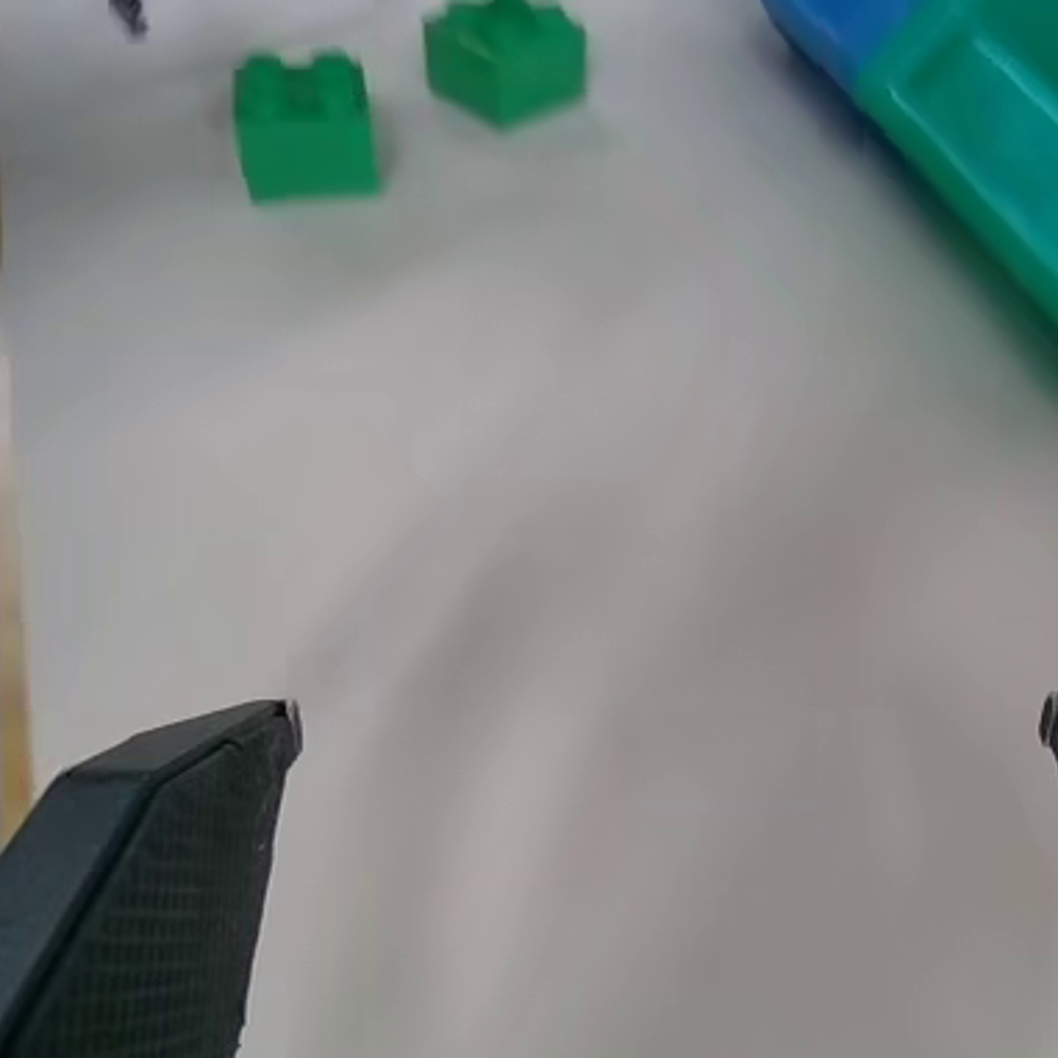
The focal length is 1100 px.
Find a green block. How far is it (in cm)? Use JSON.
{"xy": [304, 131], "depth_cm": 24.7}
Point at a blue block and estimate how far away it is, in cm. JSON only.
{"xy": [837, 54], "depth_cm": 25.8}
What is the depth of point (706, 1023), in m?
0.14
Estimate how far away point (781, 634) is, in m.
0.18
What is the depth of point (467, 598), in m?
0.18
